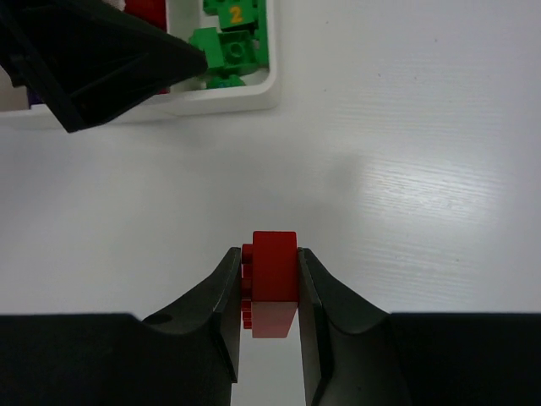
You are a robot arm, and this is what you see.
What is the direct line distance between pixel column 170, row 278 and pixel column 423, row 198 (millimetres)?
265

What's the straight distance from pixel column 193, row 118 over to pixel column 131, row 120 (millimetres)?
67

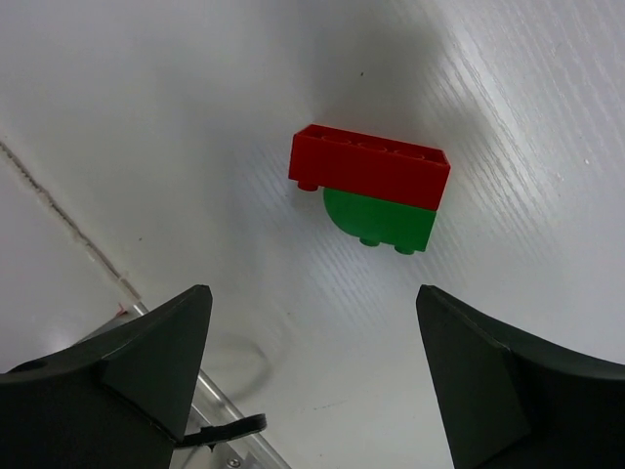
What is the direct line distance between pixel column 159, row 77 and pixel column 568, row 188 (millimetres)?
197

What's the straight distance from pixel column 139, row 138 over to pixel column 386, row 60 (millimetres)?
130

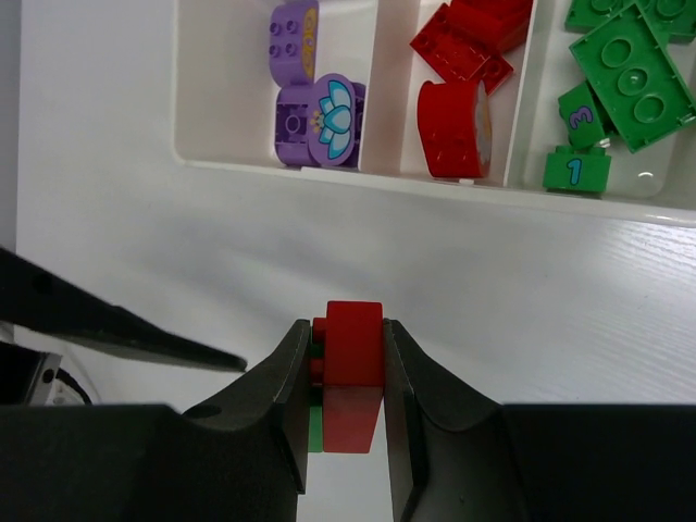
What is the direct line distance between pixel column 228, row 41 and pixel column 569, row 172 (millimetres)?
253

What's the straight distance from pixel column 233, row 203 over to pixel column 556, row 244 (millimetres)?
277

